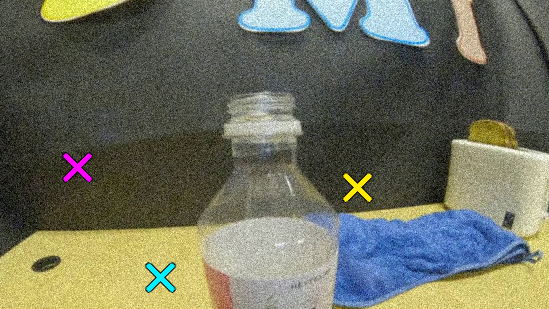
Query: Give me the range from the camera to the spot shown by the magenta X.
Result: About 38 cm.
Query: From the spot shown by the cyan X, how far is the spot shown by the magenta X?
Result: About 28 cm.
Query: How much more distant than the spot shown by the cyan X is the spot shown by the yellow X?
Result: About 22 cm.
